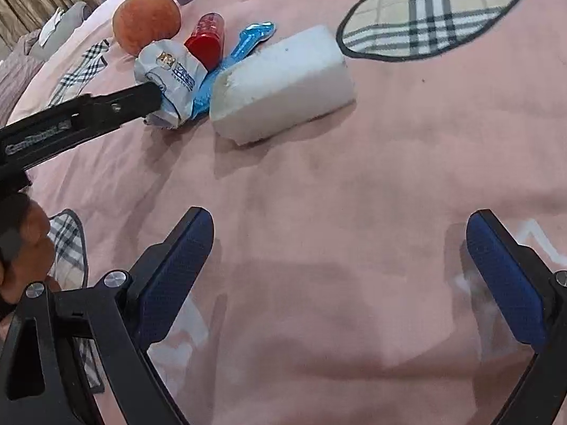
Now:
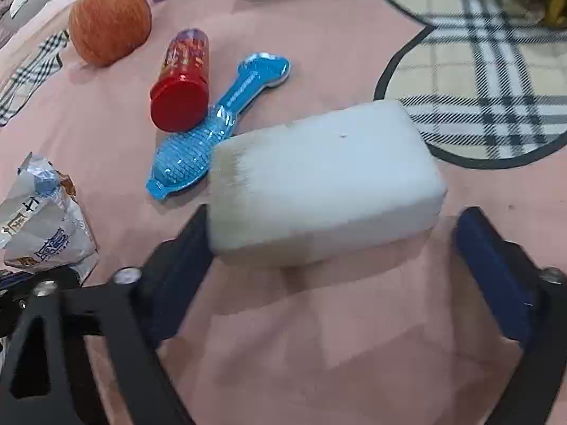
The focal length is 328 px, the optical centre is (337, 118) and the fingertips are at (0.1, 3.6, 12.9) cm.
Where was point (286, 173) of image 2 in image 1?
[253, 74]
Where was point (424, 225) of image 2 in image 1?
[348, 95]
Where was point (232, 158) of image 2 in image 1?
[226, 76]
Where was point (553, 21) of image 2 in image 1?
out of view
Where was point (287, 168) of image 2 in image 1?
[253, 72]
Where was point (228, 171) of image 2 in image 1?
[223, 82]
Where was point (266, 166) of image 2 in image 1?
[243, 74]
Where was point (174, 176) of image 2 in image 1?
[201, 100]
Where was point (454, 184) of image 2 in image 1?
[381, 72]
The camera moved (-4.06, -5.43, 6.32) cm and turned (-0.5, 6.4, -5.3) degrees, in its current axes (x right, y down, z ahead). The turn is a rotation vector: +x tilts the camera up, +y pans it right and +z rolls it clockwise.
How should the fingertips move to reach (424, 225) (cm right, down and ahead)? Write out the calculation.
Same point in image 1: (348, 95)
Lens distortion: small
Without the rotation = (348, 95) rotated by (0.5, -6.4, 5.3) degrees = (314, 91)
Disparity in y = 91 − 225 = -134 px
Pixels from centre = 91 − 118 = -27 px
Depth = (focal length × move down − pixels from centre × move ahead) / disparity = (328 × (-5.43) − (-27) × 6.32) / (-134) = (-1781.04 − (-170.64)) / (-134) = -1610.4 / (-134) = 12.0 cm
Right of the camera ≈ 3.4 cm
Down from the camera ≈ 4.2 cm
Offset = (right, down, depth) − fingertips = (3.4, 4.2, 12.0) − (0.1, 3.6, 12.9) = (3.3, 0.6, -0.9) cm
If I closed now, would that point be between the fingertips? maybe
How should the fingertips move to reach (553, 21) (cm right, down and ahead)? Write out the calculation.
Same point in image 1: out of view, so can't triangulate
Depth by eye ≈ 16.4 cm
Right of the camera ≈ 13.3 cm
Down from the camera ≈ -6.0 cm
Offset = (right, down, depth) − fingertips = (13.3, -6.0, 16.4) − (0.1, 3.6, 12.9) = (13.2, -9.6, 3.5) cm
If I closed now, would that point be between the fingertips? no
